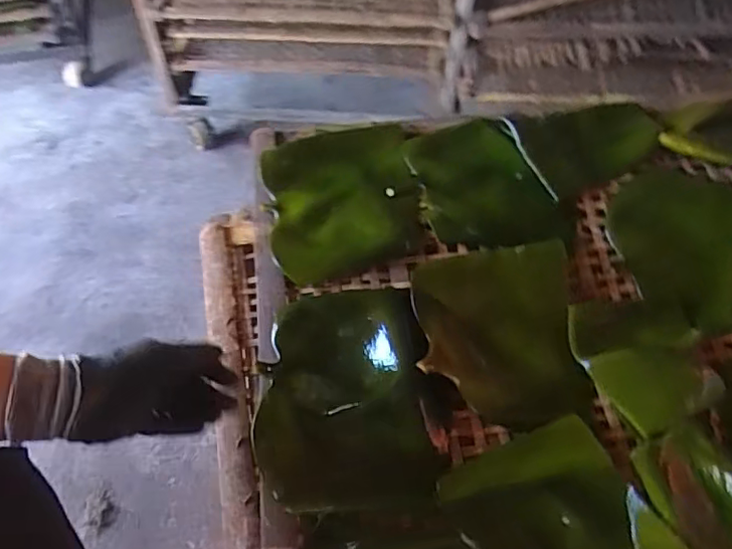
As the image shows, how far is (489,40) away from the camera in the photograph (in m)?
1.69

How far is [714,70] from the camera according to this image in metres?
1.75

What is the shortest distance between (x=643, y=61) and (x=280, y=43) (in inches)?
42.28

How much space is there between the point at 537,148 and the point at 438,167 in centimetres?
14.1

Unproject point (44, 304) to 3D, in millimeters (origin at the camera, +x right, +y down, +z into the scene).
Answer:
(-971, 90, 1744)

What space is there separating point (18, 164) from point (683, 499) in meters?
2.39

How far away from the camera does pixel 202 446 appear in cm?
149.3

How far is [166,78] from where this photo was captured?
247.1cm

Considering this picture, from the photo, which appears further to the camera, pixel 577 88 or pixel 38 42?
pixel 38 42

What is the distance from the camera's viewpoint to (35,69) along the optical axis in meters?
2.31

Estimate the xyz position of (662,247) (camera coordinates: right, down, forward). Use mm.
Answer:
(331, -30, 682)

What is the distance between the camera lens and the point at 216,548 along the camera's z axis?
4.406 ft

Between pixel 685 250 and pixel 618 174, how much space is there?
16.3cm

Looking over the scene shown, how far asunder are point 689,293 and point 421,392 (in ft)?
1.06

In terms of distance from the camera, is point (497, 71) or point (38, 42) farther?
point (38, 42)

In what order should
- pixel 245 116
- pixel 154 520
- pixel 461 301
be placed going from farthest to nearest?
pixel 245 116 > pixel 154 520 > pixel 461 301

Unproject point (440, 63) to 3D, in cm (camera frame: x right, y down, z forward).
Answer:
(23.7, -67.2, 190.4)

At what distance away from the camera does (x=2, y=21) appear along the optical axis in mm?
2156

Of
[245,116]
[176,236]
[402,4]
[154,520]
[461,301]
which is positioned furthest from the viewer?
[245,116]

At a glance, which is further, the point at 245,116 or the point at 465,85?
the point at 245,116

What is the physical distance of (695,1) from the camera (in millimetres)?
1664

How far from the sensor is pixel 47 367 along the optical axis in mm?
452

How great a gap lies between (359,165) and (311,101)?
154.8cm
